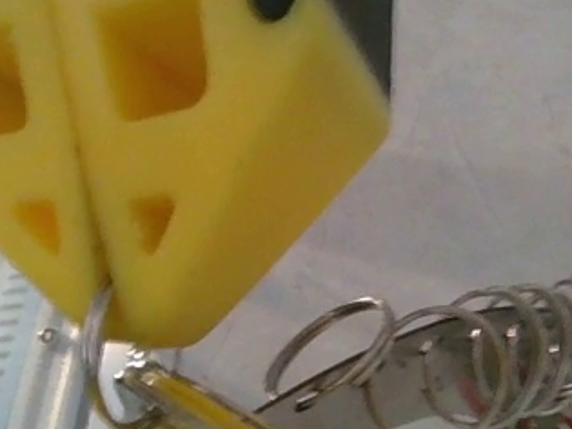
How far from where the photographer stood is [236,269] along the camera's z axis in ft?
0.240

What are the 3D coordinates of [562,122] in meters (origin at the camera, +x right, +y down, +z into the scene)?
(0.150, -0.050, 0.390)

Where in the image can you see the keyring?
[91, 348]

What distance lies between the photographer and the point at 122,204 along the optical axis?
6.7 cm

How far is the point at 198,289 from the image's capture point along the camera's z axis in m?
0.070

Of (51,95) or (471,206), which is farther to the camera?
(471,206)

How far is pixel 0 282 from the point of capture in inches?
17.49

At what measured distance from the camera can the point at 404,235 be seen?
1.233 ft

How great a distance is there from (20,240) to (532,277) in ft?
1.006

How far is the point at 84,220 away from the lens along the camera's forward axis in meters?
0.069

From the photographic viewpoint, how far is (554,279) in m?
0.336

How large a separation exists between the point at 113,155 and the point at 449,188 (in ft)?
1.105

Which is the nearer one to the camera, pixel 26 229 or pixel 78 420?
pixel 26 229

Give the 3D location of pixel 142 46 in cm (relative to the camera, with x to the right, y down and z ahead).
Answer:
(-1.4, -1.6, 6.8)

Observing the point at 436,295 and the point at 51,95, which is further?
the point at 436,295

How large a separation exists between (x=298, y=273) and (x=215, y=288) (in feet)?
1.020

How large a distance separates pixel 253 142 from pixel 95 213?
0.059 ft

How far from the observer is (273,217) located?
2.84 inches
